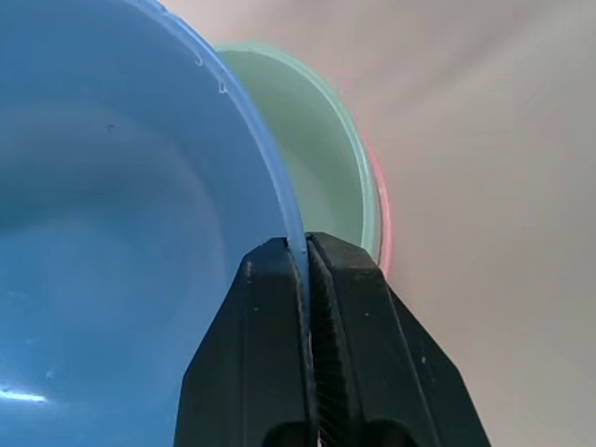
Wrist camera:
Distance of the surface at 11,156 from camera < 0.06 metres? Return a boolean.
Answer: false
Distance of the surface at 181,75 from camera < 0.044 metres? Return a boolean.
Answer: false
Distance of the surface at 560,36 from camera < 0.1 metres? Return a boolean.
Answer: false
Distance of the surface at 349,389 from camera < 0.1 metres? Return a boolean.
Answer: true
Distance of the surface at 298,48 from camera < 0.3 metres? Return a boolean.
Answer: true
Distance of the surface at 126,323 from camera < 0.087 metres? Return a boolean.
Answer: false
